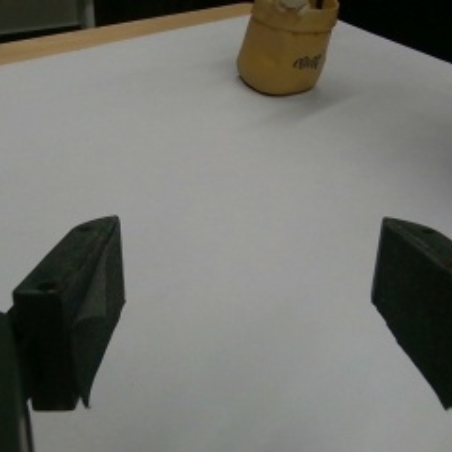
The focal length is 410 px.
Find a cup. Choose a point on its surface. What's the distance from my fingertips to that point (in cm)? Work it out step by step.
Where the fingertips would meet: at (244, 253), depth ~ 11.4 cm
Cup: at (285, 49), depth ~ 36.3 cm
Forward = object depth - fingertip depth = 36.3 - 11.4 = 24.9 cm
Right of the fingertips ~ 5.8 cm
Down from the fingertips ~ -16.5 cm
Total distance = sqrt(forward**2 + right**2 + down**2) = sqrt(24.9**2 + 5.8**2 + (-16.5)**2) = 30.4 cm
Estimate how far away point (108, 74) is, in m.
0.391
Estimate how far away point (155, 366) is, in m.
0.182
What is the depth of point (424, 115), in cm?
40.4
